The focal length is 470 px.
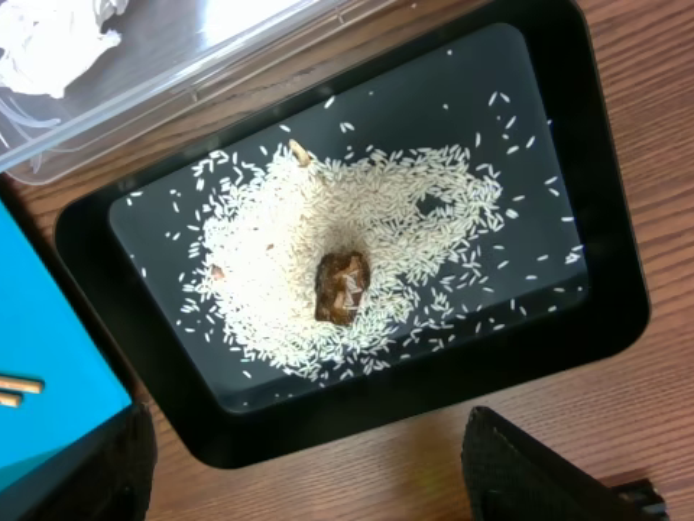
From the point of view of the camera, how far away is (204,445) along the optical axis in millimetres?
293

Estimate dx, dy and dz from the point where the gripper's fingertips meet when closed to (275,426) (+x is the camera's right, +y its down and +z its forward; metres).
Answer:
(-0.039, 0.075, 0.214)

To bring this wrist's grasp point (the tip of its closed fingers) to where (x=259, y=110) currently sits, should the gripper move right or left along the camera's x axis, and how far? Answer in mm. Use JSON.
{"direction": "left", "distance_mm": 38}

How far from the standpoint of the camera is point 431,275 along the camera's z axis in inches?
11.09

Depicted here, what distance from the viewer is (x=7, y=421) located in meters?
0.33

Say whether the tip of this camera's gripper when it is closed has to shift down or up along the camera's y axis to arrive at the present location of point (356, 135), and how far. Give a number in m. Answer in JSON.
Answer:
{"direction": "up", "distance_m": 0.101}

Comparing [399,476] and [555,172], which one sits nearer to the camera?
[555,172]

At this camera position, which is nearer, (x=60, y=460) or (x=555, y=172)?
(x=60, y=460)

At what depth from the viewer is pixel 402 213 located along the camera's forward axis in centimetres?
26.7

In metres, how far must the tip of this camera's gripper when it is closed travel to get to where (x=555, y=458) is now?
0.04

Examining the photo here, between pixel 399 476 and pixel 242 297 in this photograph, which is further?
pixel 399 476

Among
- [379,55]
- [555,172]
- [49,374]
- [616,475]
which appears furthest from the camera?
[616,475]

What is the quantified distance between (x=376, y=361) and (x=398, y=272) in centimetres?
6.3

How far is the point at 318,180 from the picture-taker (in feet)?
0.85

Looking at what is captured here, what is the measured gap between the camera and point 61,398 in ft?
1.04

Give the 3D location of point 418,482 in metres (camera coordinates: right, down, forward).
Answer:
(0.051, 0.161, 0.345)

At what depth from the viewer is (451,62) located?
0.24 meters

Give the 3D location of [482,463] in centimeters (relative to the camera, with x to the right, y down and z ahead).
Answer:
(2.4, 3.7, 8.8)

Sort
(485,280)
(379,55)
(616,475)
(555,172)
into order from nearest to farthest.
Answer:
(379,55) → (555,172) → (485,280) → (616,475)

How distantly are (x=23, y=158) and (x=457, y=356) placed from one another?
0.25 metres

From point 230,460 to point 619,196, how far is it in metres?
0.27

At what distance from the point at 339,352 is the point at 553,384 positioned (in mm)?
140

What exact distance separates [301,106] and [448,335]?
16.2cm

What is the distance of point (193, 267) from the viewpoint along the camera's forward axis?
0.916 ft

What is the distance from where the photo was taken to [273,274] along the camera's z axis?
27.8 cm

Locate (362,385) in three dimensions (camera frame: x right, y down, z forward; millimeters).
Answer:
(9, 81, 306)
